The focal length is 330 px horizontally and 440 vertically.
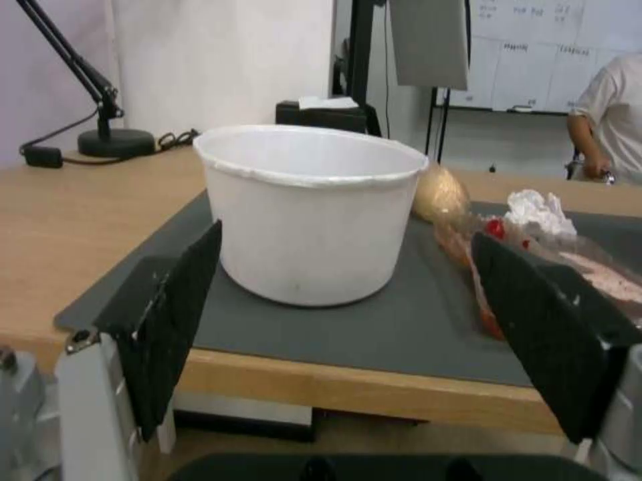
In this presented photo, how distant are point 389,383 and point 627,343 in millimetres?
170

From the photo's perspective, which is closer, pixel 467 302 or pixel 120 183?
pixel 467 302

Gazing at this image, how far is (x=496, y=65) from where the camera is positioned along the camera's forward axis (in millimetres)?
2672

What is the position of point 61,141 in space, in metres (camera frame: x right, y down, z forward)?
(-0.674, -0.194, 0.835)

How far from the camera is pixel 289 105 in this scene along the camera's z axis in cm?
70.3

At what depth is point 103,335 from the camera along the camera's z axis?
78mm

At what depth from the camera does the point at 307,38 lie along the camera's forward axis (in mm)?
781

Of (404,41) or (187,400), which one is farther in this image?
(404,41)

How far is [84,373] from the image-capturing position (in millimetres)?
70

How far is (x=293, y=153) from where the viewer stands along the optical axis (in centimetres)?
42.8

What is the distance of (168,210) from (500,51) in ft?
9.801

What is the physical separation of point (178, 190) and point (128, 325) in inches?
19.47

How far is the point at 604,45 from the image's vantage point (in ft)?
8.516

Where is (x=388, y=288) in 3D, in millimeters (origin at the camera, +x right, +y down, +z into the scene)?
(67, 36, 323)

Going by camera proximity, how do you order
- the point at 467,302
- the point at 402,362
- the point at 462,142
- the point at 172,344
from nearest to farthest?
the point at 172,344, the point at 402,362, the point at 467,302, the point at 462,142

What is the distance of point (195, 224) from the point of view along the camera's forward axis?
41.6 centimetres

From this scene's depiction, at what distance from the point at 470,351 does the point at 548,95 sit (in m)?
3.198

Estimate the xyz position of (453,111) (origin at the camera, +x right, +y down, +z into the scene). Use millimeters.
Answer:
(1180, -863, 2884)

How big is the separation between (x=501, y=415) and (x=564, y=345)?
0.180m

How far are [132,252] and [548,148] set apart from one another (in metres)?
3.506

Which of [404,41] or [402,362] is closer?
[402,362]

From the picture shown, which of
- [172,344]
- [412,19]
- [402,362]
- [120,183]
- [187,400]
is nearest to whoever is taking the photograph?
[172,344]

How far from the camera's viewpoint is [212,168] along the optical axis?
0.259 meters
